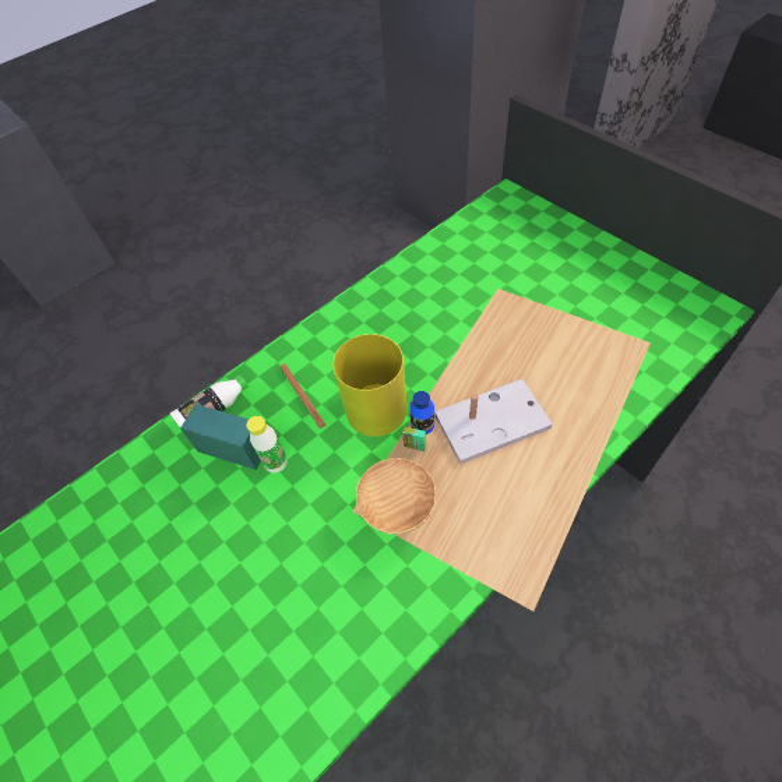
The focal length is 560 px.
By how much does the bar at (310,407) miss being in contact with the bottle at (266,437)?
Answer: 0.081 metres
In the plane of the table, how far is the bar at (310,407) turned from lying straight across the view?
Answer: 58°
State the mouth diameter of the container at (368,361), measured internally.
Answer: 0.117 metres
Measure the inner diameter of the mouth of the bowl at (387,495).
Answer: 0.129 metres
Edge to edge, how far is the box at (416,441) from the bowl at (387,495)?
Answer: 0.053 metres
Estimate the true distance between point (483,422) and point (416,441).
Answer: 0.132 metres
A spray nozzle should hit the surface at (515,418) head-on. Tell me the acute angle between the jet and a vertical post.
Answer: 0°
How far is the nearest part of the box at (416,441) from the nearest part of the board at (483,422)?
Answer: 0.040 metres
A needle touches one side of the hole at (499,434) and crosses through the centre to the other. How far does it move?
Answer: 0.027 metres
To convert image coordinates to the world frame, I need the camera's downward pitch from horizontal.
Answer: 56°
